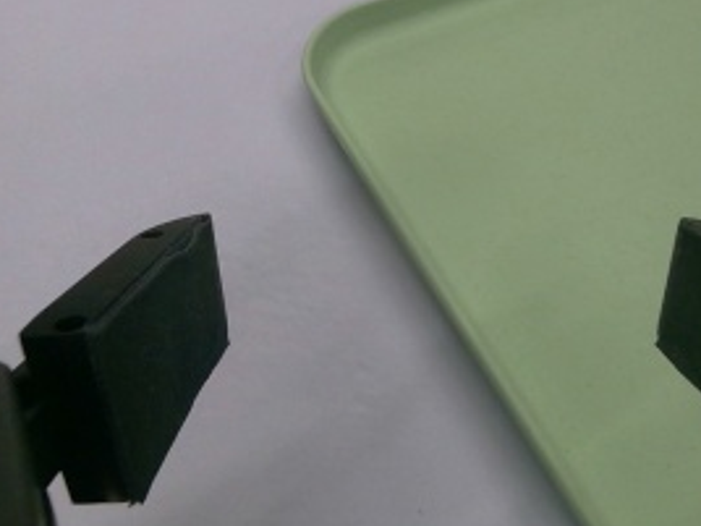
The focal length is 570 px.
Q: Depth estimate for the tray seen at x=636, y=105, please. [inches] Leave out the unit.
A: 7.6
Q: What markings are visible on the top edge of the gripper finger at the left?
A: Two small dark holes.
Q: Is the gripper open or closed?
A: The gripper is open.
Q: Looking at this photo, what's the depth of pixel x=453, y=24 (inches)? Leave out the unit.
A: 8.6
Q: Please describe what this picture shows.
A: The picture shows two dark gripper fingers, one on each side, above a whitish surface on which a light green tray with a raised rim and a rounded corner is partly visible.
